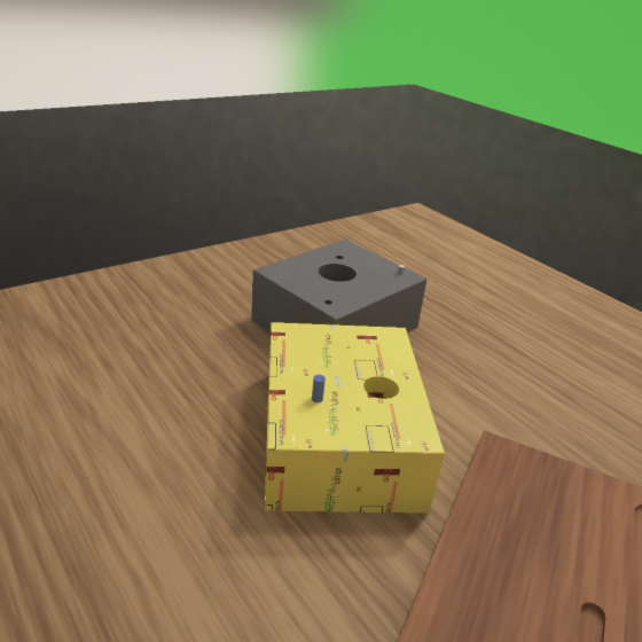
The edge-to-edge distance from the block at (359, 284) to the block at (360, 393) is 0.007 meters.
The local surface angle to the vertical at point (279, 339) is 90°.
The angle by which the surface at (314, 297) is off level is 1°.
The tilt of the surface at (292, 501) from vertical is 0°.
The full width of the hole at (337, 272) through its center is 0.034 meters.
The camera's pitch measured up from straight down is 58°.
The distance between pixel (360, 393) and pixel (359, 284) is 0.147 meters.
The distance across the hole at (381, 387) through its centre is 0.024 meters.
